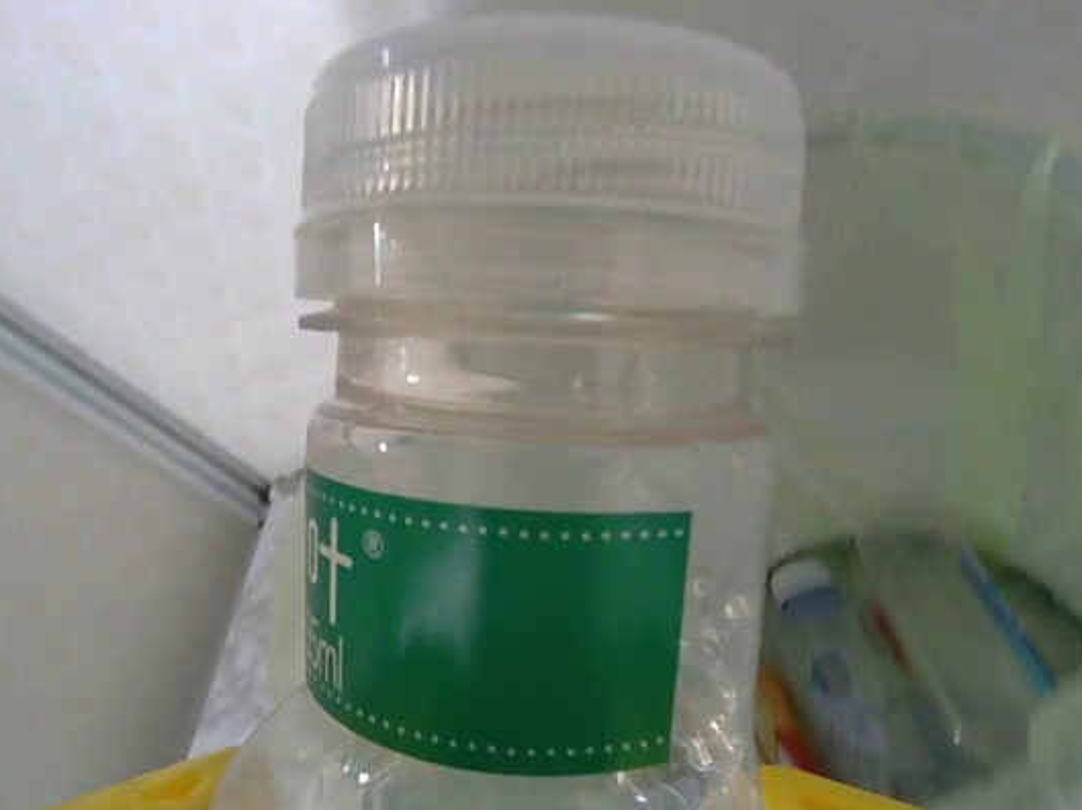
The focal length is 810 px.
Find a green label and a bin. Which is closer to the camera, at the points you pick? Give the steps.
Green label: pixel (524, 610), depth ≈ 7.4 cm
Bin: pixel (995, 424), depth ≈ 31.9 cm
Comparison: 7.4 < 31.9
Closer to the camera: green label
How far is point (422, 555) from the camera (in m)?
0.07
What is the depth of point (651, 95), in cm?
7.6
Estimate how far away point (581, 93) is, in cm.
7.4
